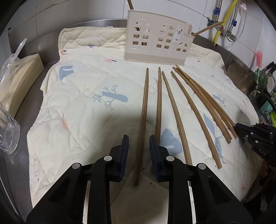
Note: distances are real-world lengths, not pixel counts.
Question: Compute the norm of the vector from the point at <123, 34> to the point at <80, 56>.
Answer: Roughly 14.4 cm.

Question: Range to the point at <104, 164>?
Answer: Roughly 6.5 cm.

Question: What's the distance to the point at <80, 56> from the camera position?
Answer: Roughly 24.2 cm.

Question: Which is nearer in depth, the point at <161, 193> or the point at <139, 51>?
Answer: The point at <161, 193>.

Question: How far does the point at <97, 127> lie from the point of view of this shot?
Answer: Roughly 13.6 cm.

Question: Would the point at <189, 123> be farther from the viewpoint than the point at <123, 34>? Reply YES or NO.
Answer: NO.

Question: How distant is the point at <189, 123> from the point at <161, 193>?
Answer: Roughly 11.6 cm.

